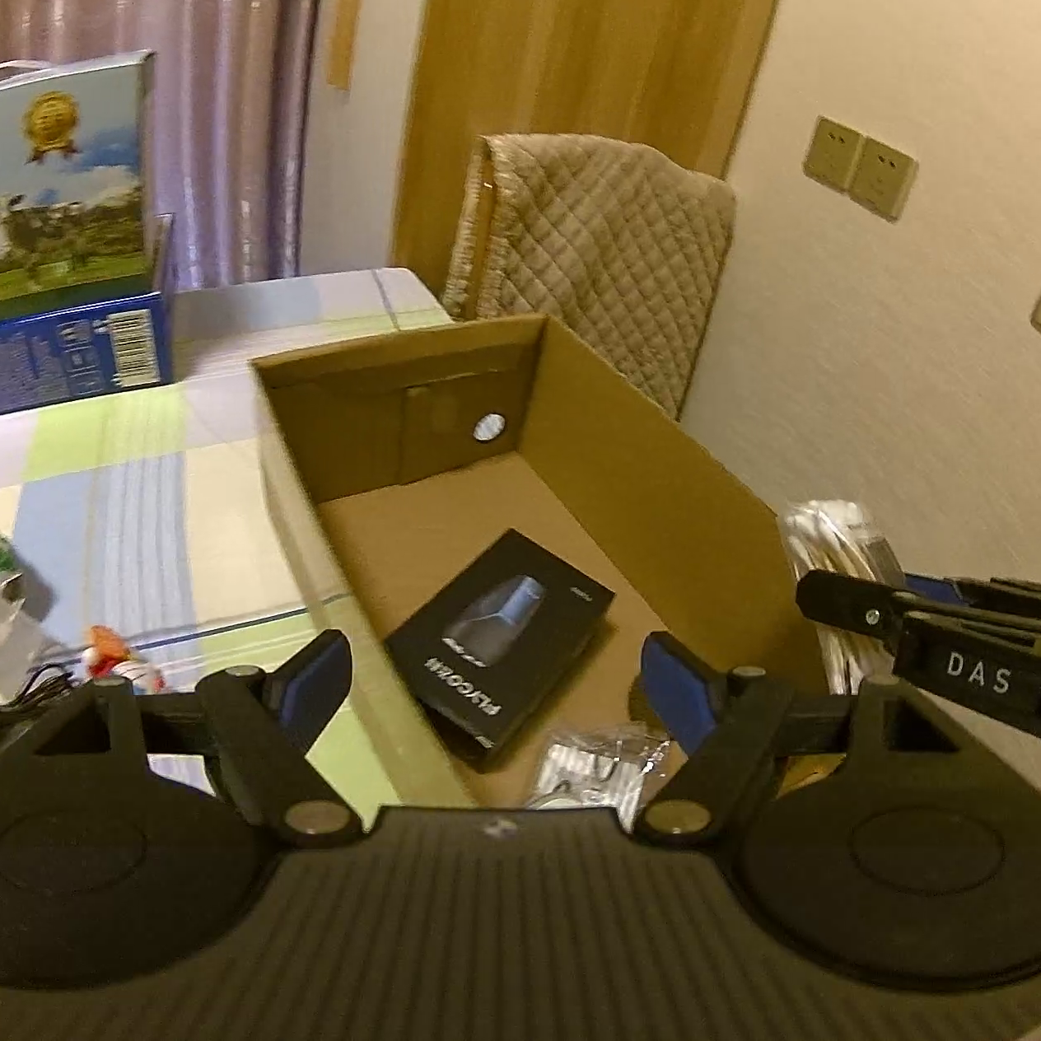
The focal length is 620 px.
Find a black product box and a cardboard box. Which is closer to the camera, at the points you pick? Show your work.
Black product box: at (495, 641), depth ~ 32.1 cm
Cardboard box: at (366, 432), depth ~ 40.7 cm
Comparison: 32.1 < 40.7
Closer: black product box
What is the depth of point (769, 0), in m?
0.61
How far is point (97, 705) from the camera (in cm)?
7.7
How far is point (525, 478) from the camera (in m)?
0.49
